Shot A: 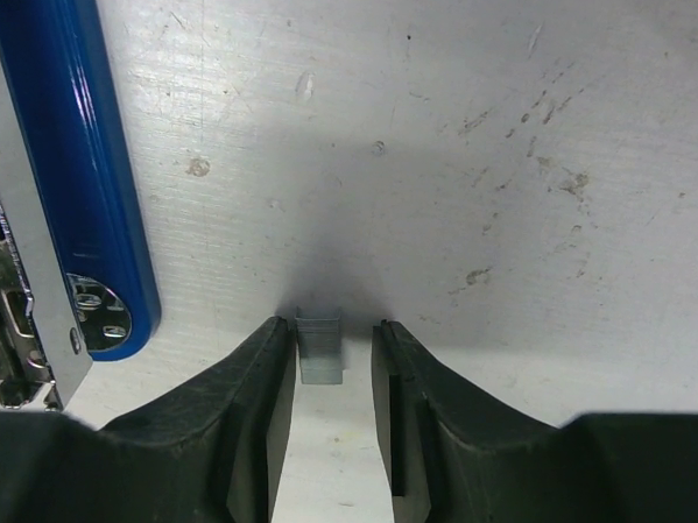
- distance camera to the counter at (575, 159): 118 millimeters.
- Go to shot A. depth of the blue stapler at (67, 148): 109 millimeters.
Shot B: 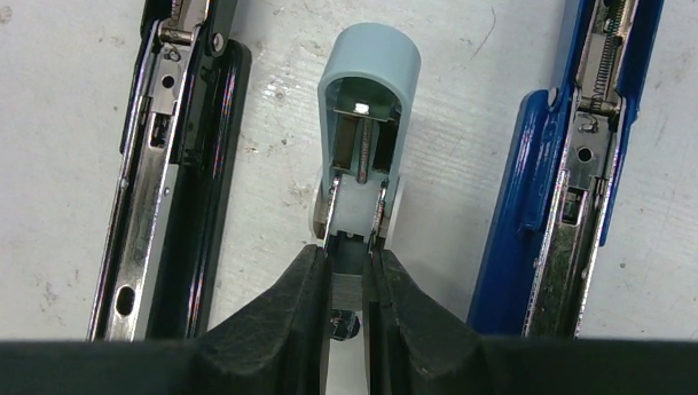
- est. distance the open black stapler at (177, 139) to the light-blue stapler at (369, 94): 72 millimeters.
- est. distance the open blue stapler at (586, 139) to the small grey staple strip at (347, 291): 86 millimeters.
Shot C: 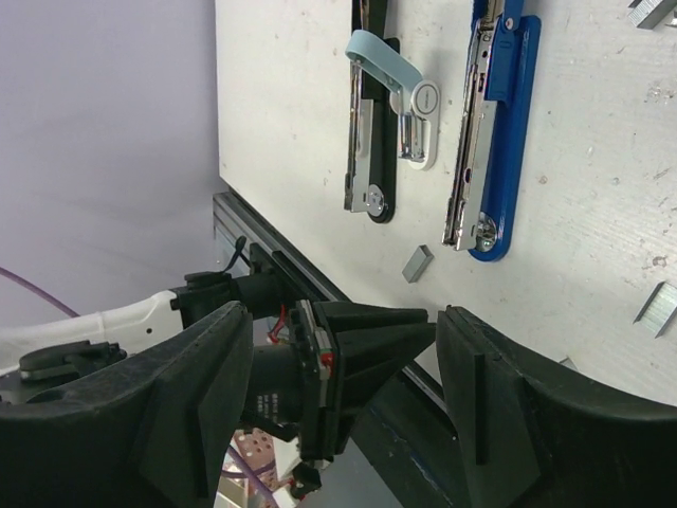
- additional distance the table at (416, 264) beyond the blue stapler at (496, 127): 97 millimeters.
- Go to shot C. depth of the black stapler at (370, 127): 381 millimeters.
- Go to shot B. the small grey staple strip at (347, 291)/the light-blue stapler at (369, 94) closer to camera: The light-blue stapler.
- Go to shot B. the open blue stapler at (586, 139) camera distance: 146 millimeters.
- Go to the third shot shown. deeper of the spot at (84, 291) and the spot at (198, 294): The spot at (84, 291).
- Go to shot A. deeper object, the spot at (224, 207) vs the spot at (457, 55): The spot at (224, 207).
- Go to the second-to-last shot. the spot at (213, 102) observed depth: 170 millimeters.
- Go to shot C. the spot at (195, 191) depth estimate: 832 millimeters.
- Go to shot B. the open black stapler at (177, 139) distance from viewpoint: 156 millimeters.
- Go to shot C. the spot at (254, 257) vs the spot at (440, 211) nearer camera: The spot at (440, 211).
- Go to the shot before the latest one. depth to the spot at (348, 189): 156 millimeters.
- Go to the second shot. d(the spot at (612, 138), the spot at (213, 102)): 127 millimeters.
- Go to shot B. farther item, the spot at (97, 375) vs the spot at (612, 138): The spot at (612, 138).
